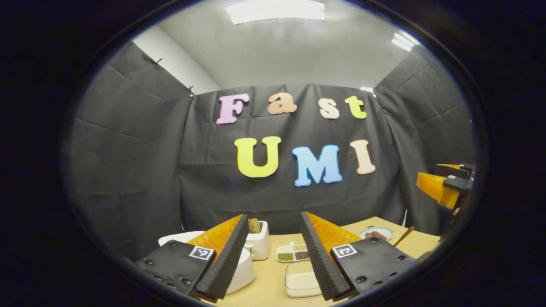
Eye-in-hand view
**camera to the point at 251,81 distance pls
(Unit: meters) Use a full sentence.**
Along the camera's viewing axis, the point at 251,81 is 2.612 m out.

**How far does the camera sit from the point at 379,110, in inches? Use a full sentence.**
In camera coordinates, the point at 379,110 has a depth of 34.3 in.

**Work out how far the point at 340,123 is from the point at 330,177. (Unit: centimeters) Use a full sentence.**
In the real scene, the point at 340,123 and the point at 330,177 are separated by 50.5 cm, point to point.

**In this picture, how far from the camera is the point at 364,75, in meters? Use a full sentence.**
The point at 364,75 has a depth from the camera of 1.652 m.

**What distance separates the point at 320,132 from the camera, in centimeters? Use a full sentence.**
The z-distance from the camera to the point at 320,132 is 100.2 cm.

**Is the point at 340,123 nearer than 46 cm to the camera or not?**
No.

